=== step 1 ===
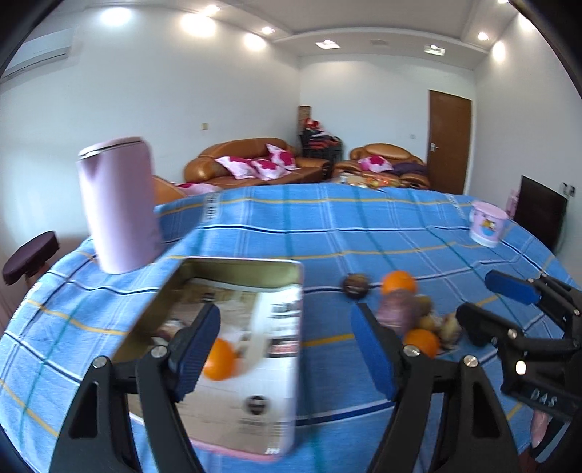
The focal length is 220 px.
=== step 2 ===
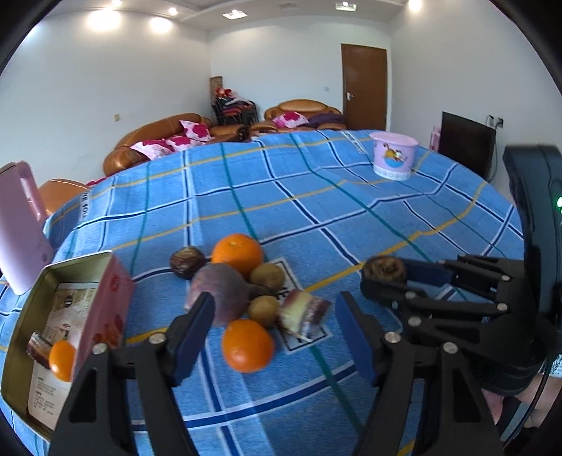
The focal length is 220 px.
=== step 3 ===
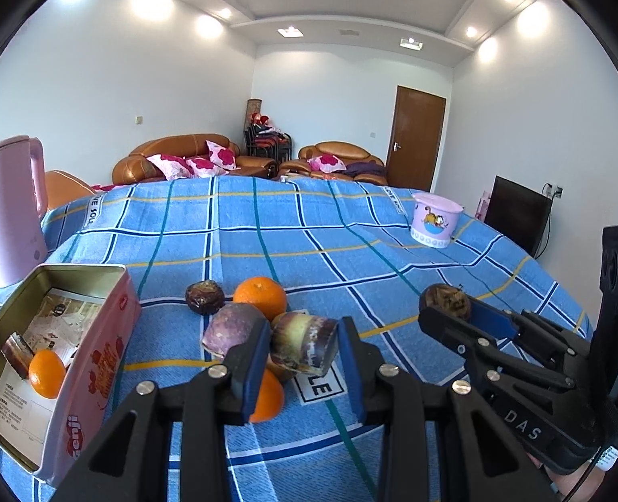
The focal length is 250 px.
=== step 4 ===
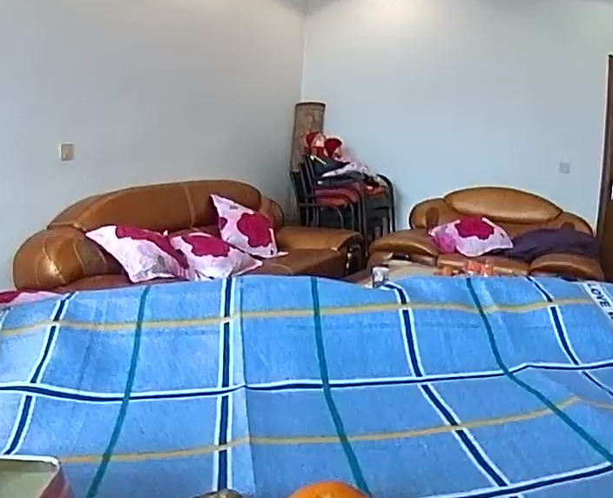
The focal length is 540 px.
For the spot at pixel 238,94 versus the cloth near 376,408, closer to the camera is the cloth near 376,408.
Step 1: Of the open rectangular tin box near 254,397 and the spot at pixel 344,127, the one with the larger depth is the spot at pixel 344,127.
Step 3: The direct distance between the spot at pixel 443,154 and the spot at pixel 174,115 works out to 416.0 cm.
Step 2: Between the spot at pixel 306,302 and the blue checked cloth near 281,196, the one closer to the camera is the spot at pixel 306,302.
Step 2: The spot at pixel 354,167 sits 41.1 cm from the camera.
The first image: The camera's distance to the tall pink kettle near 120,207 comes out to 26.7 cm.
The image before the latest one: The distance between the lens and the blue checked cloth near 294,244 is 35.3 cm.
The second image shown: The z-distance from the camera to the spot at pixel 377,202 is 27.4 cm.
